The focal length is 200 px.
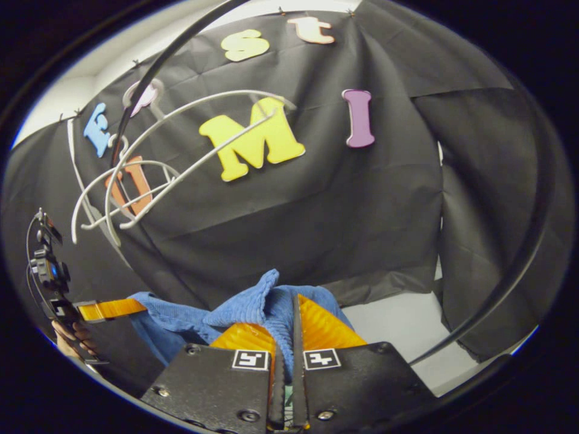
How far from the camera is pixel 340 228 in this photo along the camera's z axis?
891mm

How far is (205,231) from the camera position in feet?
2.698

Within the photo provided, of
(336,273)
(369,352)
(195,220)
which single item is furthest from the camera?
(336,273)

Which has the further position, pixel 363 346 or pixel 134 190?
pixel 134 190

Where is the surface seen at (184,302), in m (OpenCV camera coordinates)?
(-0.607, 0.559, 0.883)

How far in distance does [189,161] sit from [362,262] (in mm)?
1049

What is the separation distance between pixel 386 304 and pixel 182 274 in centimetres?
134.1

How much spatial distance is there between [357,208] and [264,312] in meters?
0.826

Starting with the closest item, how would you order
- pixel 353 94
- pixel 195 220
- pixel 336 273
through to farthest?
pixel 353 94, pixel 195 220, pixel 336 273

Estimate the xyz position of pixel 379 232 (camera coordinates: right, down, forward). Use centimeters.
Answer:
(45.4, 8.5, 88.9)

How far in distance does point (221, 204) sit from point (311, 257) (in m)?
0.530

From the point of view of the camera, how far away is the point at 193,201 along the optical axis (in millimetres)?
761

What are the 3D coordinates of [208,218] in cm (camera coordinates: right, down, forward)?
(-36.1, 0.6, 80.3)

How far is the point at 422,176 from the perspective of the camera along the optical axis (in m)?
0.705

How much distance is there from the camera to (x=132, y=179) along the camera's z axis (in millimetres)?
674

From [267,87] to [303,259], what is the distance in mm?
919

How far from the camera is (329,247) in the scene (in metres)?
0.935

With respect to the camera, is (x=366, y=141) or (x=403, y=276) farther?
(x=403, y=276)

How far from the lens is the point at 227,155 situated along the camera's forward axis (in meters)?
0.706

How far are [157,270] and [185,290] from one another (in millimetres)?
202

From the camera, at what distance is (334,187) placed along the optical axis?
31.47 inches

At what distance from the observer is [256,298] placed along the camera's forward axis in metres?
0.106

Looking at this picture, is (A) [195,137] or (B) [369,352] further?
(A) [195,137]
